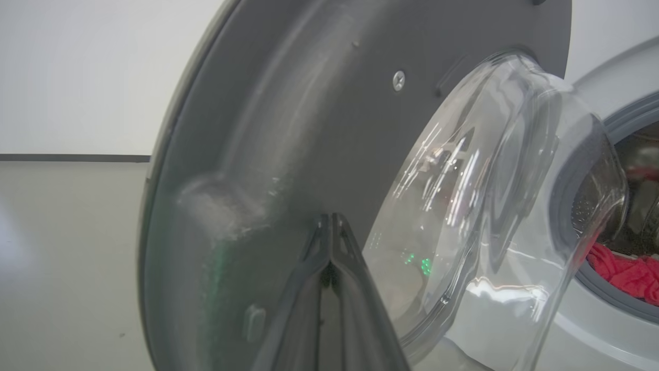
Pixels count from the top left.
Point (590,84) appears at a camera distance of 13 inches.
Point (603,266) lies at roughly 15 inches from the camera.
Point (596,356) sits 15 inches from the camera.
Of point (609,92) and point (559,332), the more remote from the camera is point (559,332).
Measured in 3D, the distance from point (590,84) to point (603,266) is 11 inches.
The estimated depth of point (549,352) from the camera is 17 inches.
The depth of point (583,11) is 12 inches.
